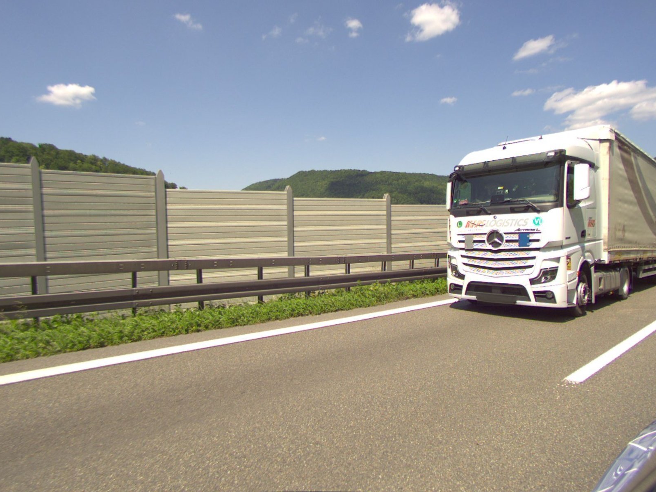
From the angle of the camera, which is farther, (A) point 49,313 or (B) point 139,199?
(B) point 139,199

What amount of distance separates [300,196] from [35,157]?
732 cm

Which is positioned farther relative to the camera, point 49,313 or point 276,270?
point 276,270

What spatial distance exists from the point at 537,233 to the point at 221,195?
338 inches

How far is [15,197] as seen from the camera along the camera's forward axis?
9.25m

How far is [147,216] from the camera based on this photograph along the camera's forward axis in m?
11.3

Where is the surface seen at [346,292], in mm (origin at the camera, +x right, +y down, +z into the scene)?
(428, 1052, 9562)

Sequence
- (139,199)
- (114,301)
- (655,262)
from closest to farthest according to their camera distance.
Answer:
(114,301) → (139,199) → (655,262)

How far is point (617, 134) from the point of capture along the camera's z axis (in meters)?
9.52

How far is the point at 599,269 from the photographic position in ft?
31.0

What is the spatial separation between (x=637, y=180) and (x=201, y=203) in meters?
12.2

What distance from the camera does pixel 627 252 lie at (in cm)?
1049

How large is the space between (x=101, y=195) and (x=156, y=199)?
55.6 inches

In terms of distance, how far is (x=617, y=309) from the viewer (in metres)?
9.01

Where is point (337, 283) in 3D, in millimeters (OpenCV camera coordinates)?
(219, 853, 9522)

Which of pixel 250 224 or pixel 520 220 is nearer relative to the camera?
pixel 520 220

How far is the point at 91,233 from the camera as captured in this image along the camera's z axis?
34.0 feet

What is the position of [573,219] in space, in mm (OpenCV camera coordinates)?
(4652, -489, 7885)

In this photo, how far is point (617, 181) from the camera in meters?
9.82

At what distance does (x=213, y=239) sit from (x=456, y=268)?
7089 millimetres

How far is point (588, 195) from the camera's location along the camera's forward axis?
8542mm

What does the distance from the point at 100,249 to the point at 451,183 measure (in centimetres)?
913

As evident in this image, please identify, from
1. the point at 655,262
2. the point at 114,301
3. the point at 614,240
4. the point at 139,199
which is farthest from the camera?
the point at 655,262
